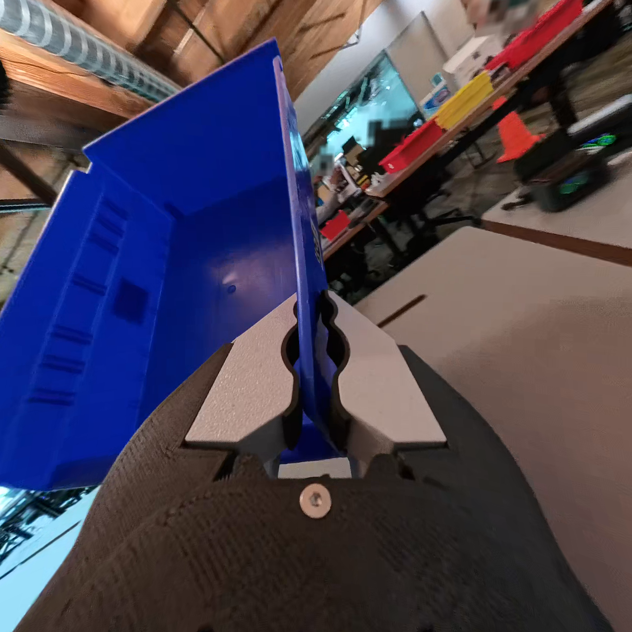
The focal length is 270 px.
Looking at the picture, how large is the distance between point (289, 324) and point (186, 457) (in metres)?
0.06

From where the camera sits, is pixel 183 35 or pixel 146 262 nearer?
pixel 146 262

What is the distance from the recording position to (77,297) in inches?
8.44

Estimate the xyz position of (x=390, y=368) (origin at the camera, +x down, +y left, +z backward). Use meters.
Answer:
(0.017, -0.024, -0.084)

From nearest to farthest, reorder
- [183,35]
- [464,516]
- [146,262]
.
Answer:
1. [464,516]
2. [146,262]
3. [183,35]

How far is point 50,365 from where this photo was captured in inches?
7.37

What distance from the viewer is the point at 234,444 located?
63 mm

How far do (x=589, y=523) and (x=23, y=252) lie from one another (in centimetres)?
620.1

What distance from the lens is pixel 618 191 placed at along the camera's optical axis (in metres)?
0.34

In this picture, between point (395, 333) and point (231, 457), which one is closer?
point (231, 457)

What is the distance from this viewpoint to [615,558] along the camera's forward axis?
140 millimetres

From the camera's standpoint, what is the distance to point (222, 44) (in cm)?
329.0

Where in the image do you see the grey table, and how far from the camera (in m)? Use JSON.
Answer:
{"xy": [513, 325], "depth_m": 0.294}

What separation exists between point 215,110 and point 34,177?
0.97 meters

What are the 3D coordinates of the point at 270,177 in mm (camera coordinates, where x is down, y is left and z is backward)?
(-155, 52, -298)

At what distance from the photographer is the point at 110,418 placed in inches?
8.28

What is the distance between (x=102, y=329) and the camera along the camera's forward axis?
223mm

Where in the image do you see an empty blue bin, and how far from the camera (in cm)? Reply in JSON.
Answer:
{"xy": [154, 273], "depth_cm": 28.4}

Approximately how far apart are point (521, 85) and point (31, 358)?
82.27 inches

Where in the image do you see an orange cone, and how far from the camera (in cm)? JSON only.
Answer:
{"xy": [516, 137], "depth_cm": 255.5}
